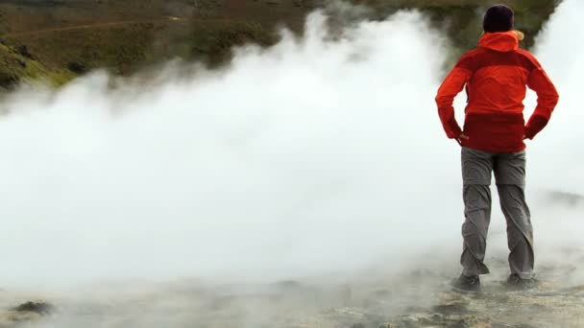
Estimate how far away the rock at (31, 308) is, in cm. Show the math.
Endpoints: (13, 307), (49, 309)
Physical size ≈ 27.5 cm
Apparent size = √((49 − 13)² + (309 − 307)²) = 36 px
Focal length ≈ 760 px
Distance from the camera = focal length × physical size / apparent size = 760 × 27.5 / 36 = 580.6 cm
